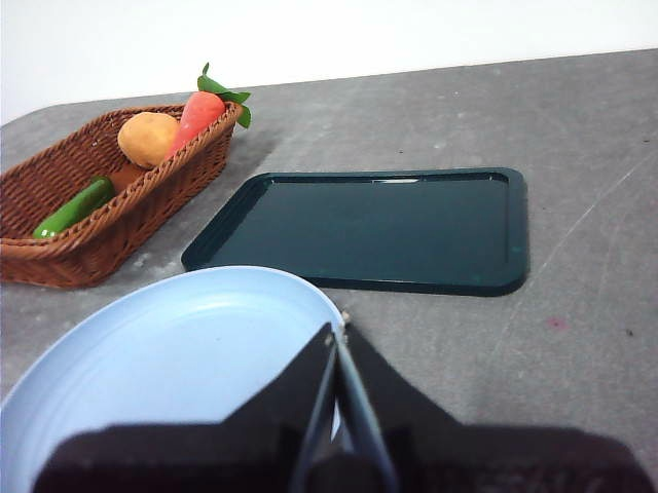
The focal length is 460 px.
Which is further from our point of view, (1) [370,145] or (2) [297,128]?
(2) [297,128]

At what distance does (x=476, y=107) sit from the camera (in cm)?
55.5

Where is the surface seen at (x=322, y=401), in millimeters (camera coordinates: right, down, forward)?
(-3, 32, 95)

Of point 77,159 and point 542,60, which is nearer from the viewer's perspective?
point 77,159

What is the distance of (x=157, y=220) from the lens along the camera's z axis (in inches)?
17.09

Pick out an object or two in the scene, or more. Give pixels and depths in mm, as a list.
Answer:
- pepper (74, 209): 420 mm
- dark green tray (370, 227): 384 mm
- blue plate (154, 349): 307 mm

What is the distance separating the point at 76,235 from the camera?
1.094ft

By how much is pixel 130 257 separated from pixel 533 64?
57.4 centimetres

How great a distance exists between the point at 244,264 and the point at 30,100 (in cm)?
82.3

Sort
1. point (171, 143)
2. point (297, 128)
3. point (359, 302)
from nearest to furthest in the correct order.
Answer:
point (359, 302) < point (171, 143) < point (297, 128)

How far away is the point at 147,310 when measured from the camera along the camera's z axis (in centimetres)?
32.2

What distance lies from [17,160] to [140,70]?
0.859ft

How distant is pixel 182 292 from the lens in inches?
12.99

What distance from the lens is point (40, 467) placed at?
0.25 metres

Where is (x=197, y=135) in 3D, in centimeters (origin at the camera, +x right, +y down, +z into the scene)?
(-13.7, -10.8, 45.6)

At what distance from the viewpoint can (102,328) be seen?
305 mm

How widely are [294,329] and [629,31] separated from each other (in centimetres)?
61.0

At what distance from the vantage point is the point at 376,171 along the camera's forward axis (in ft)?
1.52
